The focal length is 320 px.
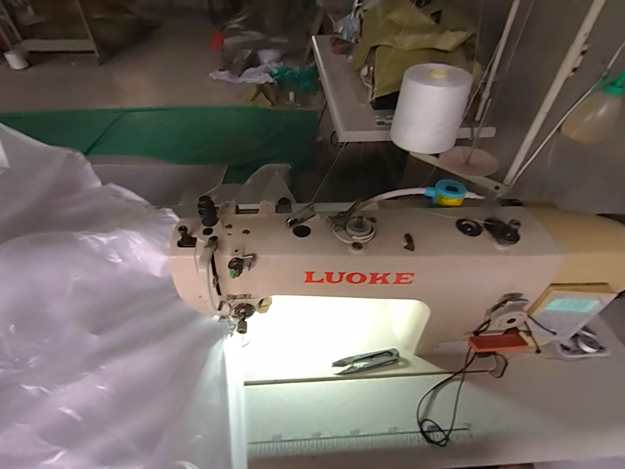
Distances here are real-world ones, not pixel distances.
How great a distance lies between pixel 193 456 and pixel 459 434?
1.116 ft

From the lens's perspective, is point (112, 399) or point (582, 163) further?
point (582, 163)

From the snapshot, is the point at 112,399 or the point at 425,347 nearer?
the point at 112,399

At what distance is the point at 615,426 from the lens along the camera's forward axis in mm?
447

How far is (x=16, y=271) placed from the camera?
47.1 centimetres

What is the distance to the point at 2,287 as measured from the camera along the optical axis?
0.456 metres

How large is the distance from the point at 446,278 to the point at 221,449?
34.9 centimetres

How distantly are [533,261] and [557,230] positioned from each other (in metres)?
0.068

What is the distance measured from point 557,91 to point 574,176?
0.380m

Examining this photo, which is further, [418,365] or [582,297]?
[418,365]

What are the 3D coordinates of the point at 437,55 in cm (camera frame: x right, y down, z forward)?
(38.0, -54.5, 98.7)

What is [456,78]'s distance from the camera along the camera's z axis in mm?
691

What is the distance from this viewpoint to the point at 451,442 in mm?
423

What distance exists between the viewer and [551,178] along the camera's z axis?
89.8 centimetres

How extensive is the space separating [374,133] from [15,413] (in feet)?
3.480

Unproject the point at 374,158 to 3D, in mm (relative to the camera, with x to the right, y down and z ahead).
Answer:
(421, -516, 2194)

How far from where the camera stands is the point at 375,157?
86.20 inches

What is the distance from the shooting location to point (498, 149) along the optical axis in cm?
111.7

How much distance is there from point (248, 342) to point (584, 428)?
49.3 cm

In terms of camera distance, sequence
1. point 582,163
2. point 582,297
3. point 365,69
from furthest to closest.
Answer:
point 365,69 > point 582,163 > point 582,297

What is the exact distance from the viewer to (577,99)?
22.56 inches

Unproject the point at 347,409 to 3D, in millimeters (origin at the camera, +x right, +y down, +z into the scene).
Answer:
(48, 243, 449)

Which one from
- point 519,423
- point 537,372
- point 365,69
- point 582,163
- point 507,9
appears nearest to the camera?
point 519,423
